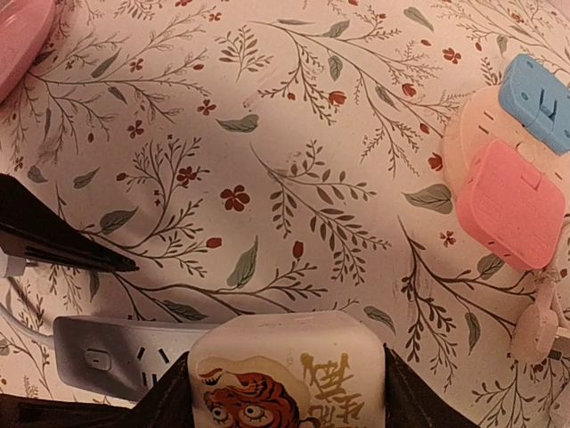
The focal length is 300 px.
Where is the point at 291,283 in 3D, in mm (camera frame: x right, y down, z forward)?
(3, 40, 168)

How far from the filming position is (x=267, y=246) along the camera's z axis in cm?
17.3

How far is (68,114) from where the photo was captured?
0.202m

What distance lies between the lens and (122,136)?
19.3cm

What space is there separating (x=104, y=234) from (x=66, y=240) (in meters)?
0.078

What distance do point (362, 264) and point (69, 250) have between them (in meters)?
0.150

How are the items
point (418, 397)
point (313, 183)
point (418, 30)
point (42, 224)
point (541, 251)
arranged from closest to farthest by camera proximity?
point (418, 397), point (42, 224), point (541, 251), point (313, 183), point (418, 30)

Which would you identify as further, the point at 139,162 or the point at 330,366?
the point at 139,162

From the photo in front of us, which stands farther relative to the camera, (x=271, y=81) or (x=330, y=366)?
(x=271, y=81)

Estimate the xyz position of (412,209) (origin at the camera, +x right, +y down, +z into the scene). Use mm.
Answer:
(77, -2, 173)

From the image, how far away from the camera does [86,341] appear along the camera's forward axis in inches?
5.15

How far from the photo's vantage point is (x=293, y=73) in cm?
19.6

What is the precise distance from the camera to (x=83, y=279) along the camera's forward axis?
6.83 inches

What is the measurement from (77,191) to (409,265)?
0.757ft

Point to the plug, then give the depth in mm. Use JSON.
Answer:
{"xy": [289, 374], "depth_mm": 71}

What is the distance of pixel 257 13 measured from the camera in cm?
21.0

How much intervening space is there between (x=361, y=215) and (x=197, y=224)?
0.320ft

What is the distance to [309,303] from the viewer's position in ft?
0.543
